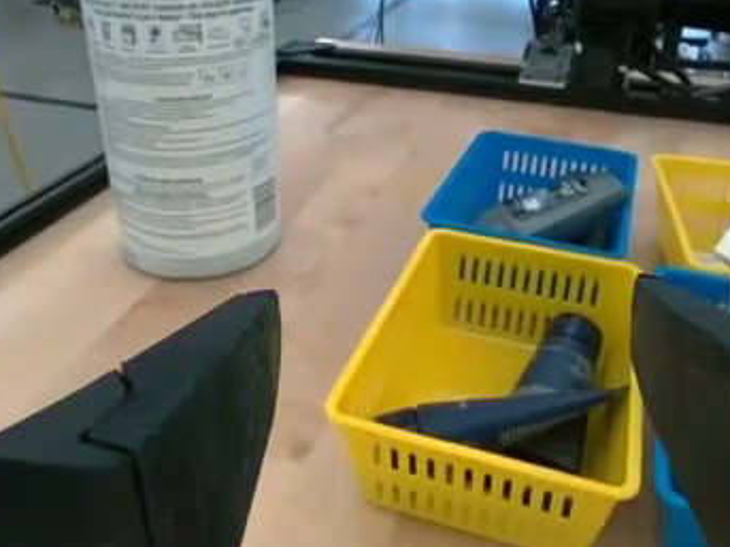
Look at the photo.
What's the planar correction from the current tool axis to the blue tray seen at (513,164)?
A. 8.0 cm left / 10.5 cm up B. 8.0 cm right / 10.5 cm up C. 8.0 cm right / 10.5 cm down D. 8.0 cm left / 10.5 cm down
C
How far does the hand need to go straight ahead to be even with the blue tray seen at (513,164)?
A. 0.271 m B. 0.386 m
B
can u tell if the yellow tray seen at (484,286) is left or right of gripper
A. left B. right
B
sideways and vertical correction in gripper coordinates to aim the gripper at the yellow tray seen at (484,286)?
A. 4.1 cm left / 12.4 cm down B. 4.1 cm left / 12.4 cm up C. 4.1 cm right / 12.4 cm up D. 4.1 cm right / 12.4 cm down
D
